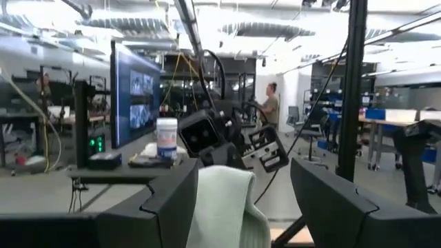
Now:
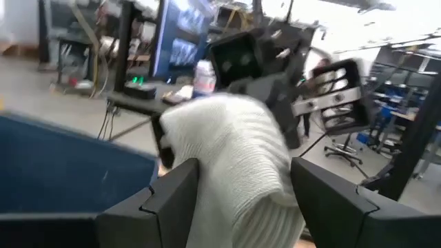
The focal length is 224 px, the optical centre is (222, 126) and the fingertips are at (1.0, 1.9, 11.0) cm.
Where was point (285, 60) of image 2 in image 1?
[230, 127]
